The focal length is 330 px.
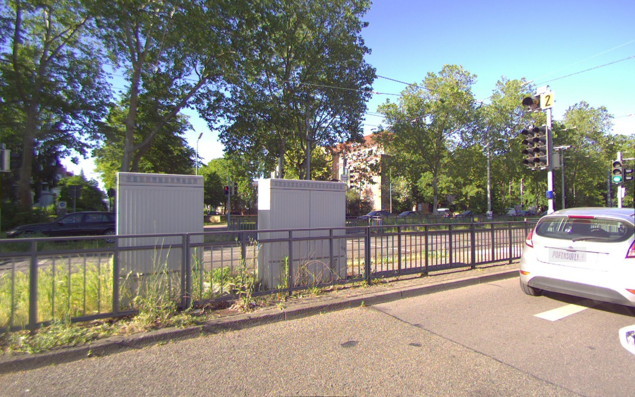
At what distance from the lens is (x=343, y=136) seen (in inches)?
1126

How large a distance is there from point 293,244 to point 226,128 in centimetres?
1873

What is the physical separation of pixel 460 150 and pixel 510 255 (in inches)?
1550

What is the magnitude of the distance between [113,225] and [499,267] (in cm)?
688

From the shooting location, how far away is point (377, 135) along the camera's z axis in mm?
37710

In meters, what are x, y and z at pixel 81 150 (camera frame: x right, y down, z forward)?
(-16.37, -3.34, 22.36)

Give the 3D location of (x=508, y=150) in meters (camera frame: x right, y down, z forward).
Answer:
(24.43, -6.31, 42.20)

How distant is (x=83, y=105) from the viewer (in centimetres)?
1907

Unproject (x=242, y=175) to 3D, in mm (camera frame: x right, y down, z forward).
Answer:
(-16122, -4985, 67683)

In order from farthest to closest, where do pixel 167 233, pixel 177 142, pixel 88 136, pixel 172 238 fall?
1. pixel 177 142
2. pixel 88 136
3. pixel 172 238
4. pixel 167 233

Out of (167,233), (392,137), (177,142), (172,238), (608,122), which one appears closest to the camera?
(167,233)

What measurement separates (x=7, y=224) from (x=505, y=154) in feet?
168

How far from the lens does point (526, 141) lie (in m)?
9.27

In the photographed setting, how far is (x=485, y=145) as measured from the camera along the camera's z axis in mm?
37765

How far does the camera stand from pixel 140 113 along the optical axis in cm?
1865

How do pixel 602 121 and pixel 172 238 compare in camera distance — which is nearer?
pixel 172 238

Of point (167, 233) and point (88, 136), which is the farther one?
point (88, 136)

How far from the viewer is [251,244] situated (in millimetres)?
4295

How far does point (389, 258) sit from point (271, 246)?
12.6 ft

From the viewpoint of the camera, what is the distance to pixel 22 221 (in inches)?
721

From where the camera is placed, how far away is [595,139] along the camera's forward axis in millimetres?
52099

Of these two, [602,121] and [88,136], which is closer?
[88,136]

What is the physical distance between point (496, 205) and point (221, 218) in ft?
109
